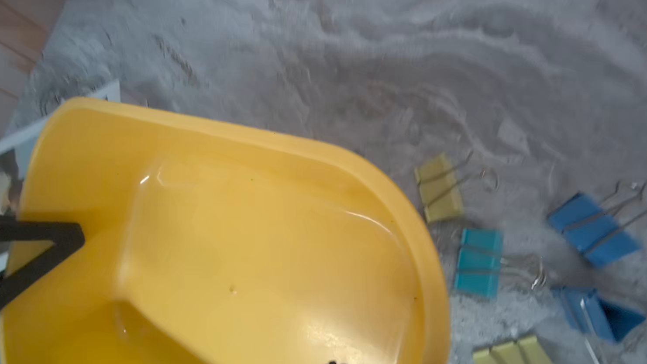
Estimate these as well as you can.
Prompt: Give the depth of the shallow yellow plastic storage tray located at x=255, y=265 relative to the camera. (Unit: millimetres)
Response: around 185mm

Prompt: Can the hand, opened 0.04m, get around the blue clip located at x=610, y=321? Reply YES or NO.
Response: YES

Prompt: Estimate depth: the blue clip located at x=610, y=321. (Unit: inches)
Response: around 8.1in

